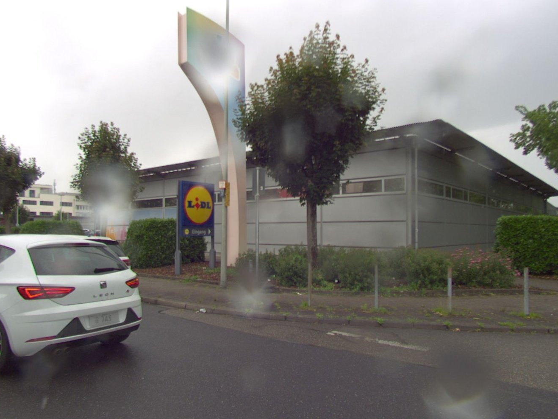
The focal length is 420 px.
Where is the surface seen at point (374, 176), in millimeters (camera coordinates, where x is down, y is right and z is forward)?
(-1259, 3712, 16996)

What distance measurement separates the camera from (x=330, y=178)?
11.9 meters

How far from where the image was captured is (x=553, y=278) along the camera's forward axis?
12.6m

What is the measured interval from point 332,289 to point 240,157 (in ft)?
22.6

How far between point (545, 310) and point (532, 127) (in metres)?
26.6

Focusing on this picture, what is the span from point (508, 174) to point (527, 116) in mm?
4465

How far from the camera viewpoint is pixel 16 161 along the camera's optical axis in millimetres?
26987

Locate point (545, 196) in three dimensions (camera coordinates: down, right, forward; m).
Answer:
(-1.11, 25.52, 42.70)

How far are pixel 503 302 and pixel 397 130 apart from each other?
809cm

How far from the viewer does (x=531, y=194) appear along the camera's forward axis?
121 feet

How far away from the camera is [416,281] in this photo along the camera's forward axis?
1013 centimetres

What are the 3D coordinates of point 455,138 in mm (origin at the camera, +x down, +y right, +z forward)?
(-2658, 6852, 17129)

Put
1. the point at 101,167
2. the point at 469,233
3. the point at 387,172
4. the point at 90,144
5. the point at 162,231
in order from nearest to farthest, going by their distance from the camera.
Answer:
the point at 162,231
the point at 387,172
the point at 101,167
the point at 90,144
the point at 469,233

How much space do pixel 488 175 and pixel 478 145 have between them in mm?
7675

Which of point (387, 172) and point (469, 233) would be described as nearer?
point (387, 172)

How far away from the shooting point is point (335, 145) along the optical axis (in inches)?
469

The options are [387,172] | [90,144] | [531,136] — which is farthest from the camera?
[531,136]

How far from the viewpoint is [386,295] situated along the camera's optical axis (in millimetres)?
9537

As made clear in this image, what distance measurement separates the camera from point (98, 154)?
745 inches

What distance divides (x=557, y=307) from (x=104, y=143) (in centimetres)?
1770

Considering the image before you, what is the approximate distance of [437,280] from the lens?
9.95 metres

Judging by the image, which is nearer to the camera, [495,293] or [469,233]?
[495,293]

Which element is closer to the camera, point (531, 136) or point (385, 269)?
point (385, 269)
